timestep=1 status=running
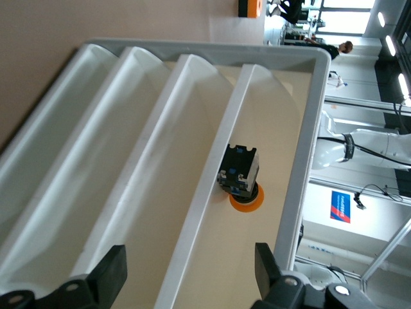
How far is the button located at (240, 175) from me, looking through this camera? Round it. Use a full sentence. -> The depth at the button located at (240, 175) is 22 cm.
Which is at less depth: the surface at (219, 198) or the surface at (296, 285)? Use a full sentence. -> Between the surface at (219, 198) and the surface at (296, 285), the one closer to the camera is the surface at (296, 285).
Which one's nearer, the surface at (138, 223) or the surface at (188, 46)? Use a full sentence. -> Of the surface at (138, 223) and the surface at (188, 46), the shallower in depth is the surface at (138, 223).
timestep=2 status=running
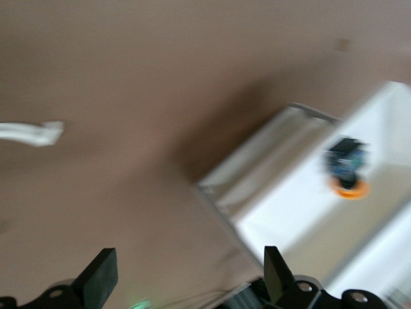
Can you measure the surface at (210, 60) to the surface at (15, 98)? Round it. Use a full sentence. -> Measured point to point, the surface at (210, 60) and the surface at (15, 98) are 27 cm apart.
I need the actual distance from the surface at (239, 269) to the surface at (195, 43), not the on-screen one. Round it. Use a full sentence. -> Measured point to point, the surface at (239, 269) and the surface at (195, 43) are 67 cm apart.
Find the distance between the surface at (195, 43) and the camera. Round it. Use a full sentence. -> The distance between the lens and the surface at (195, 43) is 37 cm.
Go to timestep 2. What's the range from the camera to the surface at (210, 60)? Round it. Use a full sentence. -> The camera's distance to the surface at (210, 60) comes out to 40 cm.
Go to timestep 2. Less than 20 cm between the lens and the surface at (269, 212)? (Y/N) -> N.
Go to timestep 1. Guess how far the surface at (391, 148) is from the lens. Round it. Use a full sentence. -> The picture puts the surface at (391, 148) at a depth of 88 cm.
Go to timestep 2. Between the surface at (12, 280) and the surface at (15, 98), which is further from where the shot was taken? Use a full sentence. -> Of the surface at (15, 98) and the surface at (12, 280), the one sitting further away is the surface at (12, 280).
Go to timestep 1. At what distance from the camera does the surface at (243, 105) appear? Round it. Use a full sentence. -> In camera coordinates, the surface at (243, 105) has a depth of 25 cm.
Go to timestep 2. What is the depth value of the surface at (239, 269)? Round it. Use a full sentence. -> The depth at the surface at (239, 269) is 77 cm.
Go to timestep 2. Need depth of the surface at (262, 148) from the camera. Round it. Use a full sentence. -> The estimated depth of the surface at (262, 148) from the camera is 51 cm.
